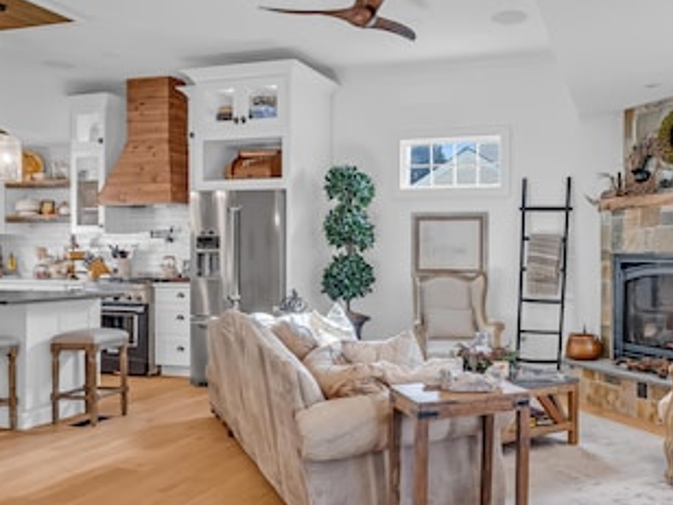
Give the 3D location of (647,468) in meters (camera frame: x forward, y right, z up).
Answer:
(3.63, 1.78, -1.24)

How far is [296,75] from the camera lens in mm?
6133

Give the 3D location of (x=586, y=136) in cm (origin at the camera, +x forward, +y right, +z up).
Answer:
(586, 227, 105)

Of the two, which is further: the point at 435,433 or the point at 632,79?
the point at 632,79

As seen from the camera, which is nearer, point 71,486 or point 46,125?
point 71,486

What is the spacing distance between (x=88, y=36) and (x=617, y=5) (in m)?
4.22

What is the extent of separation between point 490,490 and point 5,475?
272 centimetres

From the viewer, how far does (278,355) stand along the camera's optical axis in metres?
3.11

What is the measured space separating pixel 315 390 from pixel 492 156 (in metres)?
3.94

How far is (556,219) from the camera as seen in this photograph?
5.96 m

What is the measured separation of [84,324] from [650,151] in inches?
186

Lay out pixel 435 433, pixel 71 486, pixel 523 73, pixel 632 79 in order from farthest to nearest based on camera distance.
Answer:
pixel 523 73, pixel 632 79, pixel 71 486, pixel 435 433

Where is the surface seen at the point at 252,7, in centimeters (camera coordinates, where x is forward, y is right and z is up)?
(496, -56, 172)

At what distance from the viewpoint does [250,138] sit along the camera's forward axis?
6.27 metres

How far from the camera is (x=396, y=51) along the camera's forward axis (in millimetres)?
5929

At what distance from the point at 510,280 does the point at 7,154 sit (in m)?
4.04

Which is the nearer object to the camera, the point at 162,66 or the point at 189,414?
the point at 189,414

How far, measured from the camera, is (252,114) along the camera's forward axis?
631 centimetres

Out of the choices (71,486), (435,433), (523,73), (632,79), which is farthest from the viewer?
(523,73)

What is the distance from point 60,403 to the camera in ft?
17.4

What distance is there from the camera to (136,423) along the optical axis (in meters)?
5.11

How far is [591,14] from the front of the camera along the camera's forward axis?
350 cm

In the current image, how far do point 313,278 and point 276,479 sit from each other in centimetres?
338
